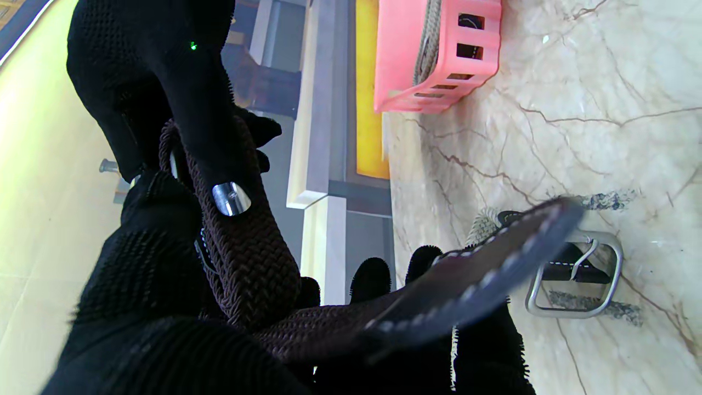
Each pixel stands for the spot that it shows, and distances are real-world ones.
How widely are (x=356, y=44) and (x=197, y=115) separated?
0.652 m

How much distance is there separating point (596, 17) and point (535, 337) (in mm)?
190

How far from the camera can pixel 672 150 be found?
12.3cm

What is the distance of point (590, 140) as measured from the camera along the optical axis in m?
0.161

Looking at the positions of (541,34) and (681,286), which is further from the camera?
(541,34)

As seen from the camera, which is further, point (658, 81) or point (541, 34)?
point (541, 34)

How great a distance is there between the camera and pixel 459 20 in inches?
9.43

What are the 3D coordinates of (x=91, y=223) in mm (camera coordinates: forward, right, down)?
(392, -332, 21)

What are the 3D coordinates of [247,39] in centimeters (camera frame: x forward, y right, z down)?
(60.3, -19.4, -33.9)

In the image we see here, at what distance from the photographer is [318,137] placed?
0.545 metres

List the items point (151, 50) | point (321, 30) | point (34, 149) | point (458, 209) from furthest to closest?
point (321, 30), point (34, 149), point (458, 209), point (151, 50)

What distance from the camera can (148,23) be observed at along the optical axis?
0.110m

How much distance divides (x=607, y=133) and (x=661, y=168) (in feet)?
0.106

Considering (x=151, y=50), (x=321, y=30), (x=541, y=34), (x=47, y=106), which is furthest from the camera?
(x=321, y=30)

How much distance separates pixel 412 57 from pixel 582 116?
0.217 meters

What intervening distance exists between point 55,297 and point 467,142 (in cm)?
49.4

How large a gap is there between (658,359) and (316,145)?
0.486m

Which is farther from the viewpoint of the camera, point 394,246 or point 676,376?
point 394,246

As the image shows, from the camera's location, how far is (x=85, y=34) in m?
0.121

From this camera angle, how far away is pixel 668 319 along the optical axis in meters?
0.121

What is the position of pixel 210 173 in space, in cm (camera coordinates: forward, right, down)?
(11.2, -4.9, -1.3)

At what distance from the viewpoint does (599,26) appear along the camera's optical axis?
6.28 inches

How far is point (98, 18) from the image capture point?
11.5 cm
